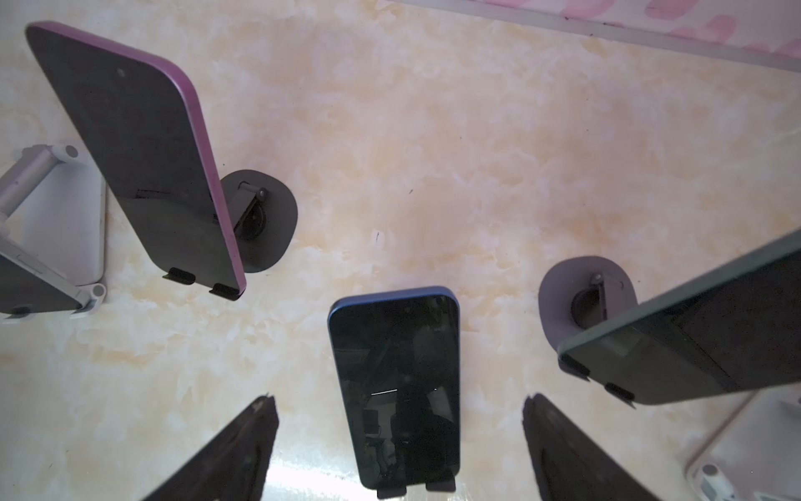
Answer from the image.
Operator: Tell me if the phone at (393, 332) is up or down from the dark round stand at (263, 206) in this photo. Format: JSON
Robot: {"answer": "down"}
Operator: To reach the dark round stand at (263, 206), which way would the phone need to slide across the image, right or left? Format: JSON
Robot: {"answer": "left"}
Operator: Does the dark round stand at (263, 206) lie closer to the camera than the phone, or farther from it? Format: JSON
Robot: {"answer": "farther"}
